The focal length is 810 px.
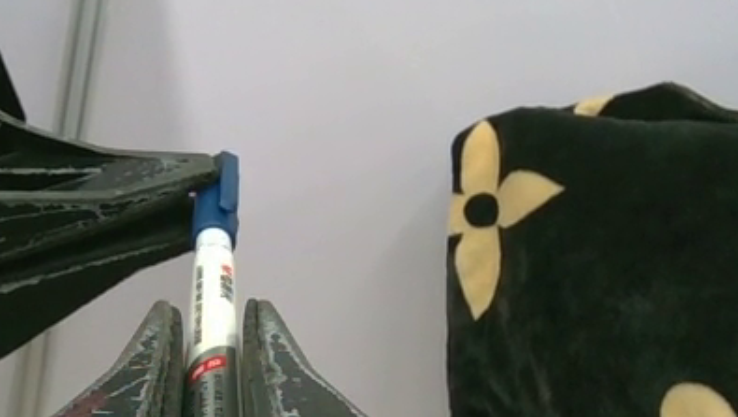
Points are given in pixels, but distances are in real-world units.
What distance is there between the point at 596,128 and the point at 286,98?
339 millimetres

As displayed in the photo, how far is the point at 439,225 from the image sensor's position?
0.794 m

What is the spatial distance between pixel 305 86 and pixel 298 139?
55mm

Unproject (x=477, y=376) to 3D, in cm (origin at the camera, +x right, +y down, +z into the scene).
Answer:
(8.1, 13.0, 64.7)

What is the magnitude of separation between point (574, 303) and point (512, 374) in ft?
0.249

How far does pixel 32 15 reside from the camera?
33.89 inches

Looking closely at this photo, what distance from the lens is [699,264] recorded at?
1.789 ft

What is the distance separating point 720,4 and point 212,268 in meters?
0.671

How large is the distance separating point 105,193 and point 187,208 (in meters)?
0.021

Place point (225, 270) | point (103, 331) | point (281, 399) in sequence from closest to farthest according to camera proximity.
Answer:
point (281, 399), point (225, 270), point (103, 331)

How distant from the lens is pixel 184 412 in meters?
0.119

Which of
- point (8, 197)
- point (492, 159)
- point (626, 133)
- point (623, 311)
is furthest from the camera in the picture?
point (492, 159)

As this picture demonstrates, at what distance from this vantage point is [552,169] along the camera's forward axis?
0.634 metres

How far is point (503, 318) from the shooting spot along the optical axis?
63.6cm

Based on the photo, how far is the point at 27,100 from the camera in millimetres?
874

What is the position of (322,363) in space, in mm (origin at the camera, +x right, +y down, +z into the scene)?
(-50, 158, 831)

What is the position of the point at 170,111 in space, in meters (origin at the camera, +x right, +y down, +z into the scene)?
(-0.225, -0.110, 0.896)

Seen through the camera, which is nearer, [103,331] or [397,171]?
[397,171]

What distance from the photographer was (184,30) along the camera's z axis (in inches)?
35.15

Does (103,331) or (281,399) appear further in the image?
(103,331)

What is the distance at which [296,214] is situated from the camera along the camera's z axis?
84.4 centimetres

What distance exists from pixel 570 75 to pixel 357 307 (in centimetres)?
29.6

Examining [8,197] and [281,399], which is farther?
[8,197]
